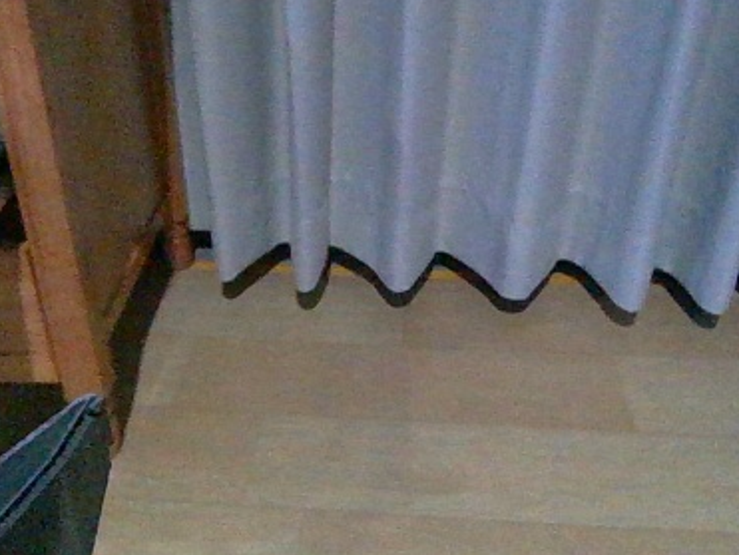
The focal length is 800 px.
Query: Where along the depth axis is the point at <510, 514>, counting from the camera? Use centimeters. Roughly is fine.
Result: Approximately 76 cm
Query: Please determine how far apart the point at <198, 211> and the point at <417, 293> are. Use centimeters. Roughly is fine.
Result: Approximately 31 cm
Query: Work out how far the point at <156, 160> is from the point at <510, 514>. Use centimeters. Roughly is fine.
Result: Approximately 54 cm
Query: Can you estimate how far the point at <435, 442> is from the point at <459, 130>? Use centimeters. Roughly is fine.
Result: Approximately 36 cm
